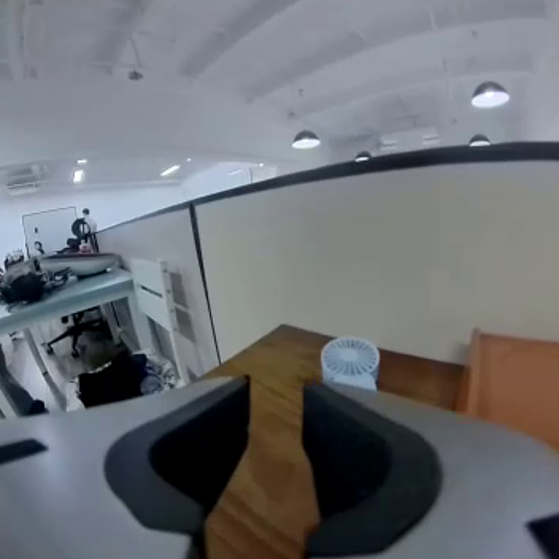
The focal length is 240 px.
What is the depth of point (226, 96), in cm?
389.9
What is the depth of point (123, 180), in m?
4.200
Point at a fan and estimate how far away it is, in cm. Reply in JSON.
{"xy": [353, 362], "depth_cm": 26.3}
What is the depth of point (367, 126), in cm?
482.4
